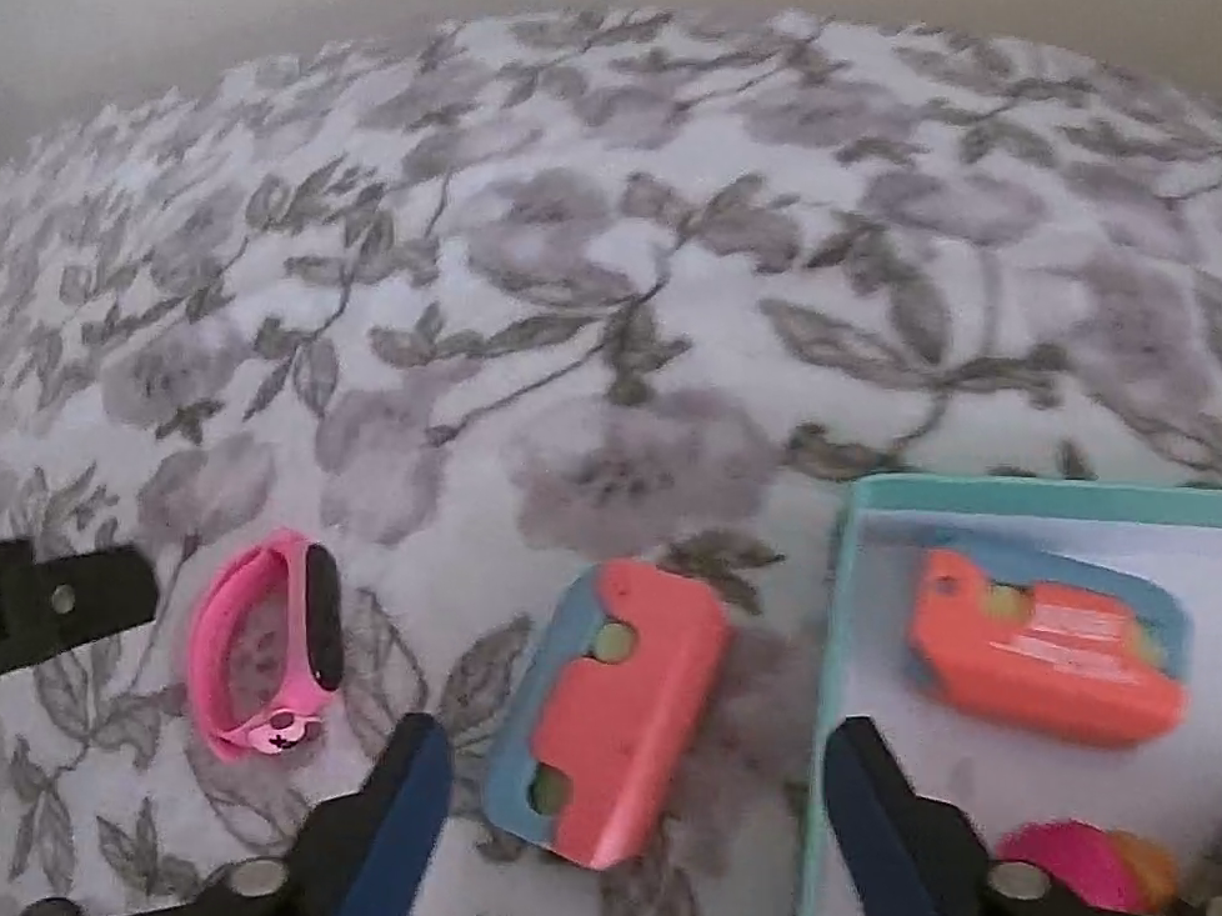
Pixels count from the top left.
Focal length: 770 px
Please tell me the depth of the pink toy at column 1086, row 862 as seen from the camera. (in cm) 11.5 centimetres.
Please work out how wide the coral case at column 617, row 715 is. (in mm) 41 millimetres.
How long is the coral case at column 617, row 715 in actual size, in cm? 7.1 centimetres.
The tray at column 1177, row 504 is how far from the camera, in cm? 15.6 centimetres.
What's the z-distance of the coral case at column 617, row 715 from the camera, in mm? 168 millimetres.
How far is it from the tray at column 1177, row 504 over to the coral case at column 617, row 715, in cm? 14.7 centimetres.
